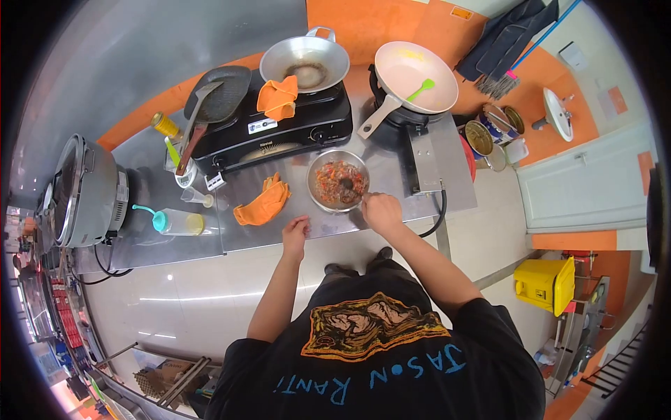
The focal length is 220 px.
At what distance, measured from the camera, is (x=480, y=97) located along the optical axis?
1.220 m

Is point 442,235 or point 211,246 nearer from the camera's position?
point 211,246

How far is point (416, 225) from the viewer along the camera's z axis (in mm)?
1772

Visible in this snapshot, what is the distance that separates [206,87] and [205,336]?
218.4 cm

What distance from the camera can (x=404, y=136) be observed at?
783 millimetres

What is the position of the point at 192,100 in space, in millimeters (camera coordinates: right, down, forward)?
(-500, -411, 551)

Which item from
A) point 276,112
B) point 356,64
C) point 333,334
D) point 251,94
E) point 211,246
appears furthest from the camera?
point 356,64

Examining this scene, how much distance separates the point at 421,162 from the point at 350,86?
0.523 metres

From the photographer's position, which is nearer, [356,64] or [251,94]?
[251,94]

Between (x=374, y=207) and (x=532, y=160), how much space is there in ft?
7.607

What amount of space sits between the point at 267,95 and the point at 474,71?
41.39 inches

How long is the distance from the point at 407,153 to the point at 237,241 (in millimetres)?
713

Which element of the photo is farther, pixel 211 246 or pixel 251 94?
pixel 211 246

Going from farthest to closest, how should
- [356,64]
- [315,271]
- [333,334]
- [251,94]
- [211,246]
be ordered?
[315,271], [356,64], [211,246], [251,94], [333,334]

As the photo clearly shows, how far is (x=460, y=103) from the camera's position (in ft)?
4.691

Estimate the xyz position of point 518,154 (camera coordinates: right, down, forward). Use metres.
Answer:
(1.926, -0.665, 1.577)

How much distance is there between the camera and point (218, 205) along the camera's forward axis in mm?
718

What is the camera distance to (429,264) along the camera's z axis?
16.67 inches

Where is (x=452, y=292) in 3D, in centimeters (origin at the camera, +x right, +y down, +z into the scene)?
(24.4, 15.6, 38.2)

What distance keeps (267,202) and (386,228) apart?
0.404 m

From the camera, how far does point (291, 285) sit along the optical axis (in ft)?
1.731

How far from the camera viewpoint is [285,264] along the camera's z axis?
538 millimetres

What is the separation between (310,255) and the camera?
1518 mm
